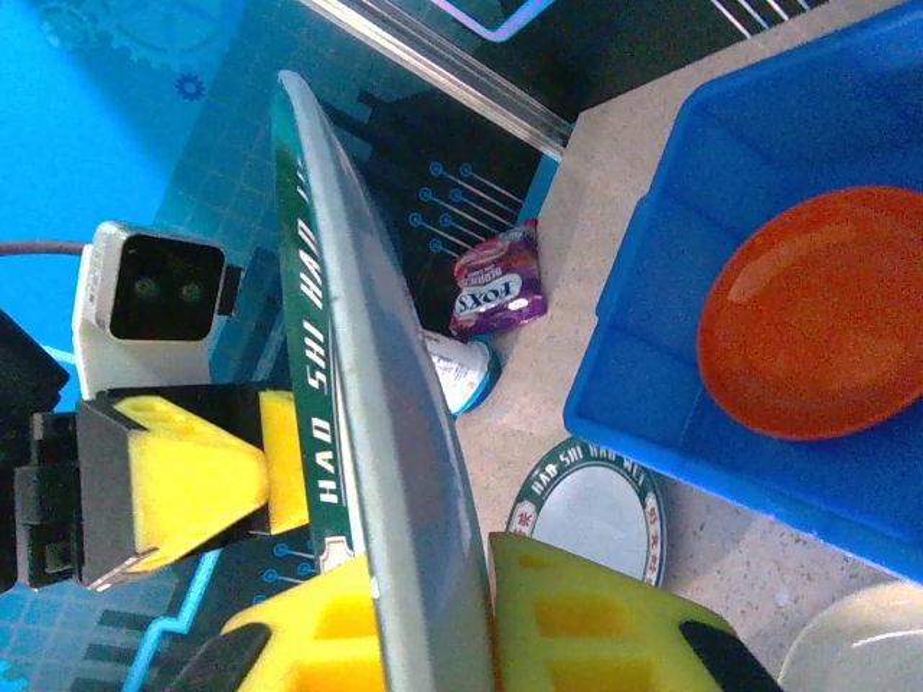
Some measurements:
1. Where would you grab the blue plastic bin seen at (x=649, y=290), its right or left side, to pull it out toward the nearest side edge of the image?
right
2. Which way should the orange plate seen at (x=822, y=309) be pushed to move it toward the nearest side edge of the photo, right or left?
right
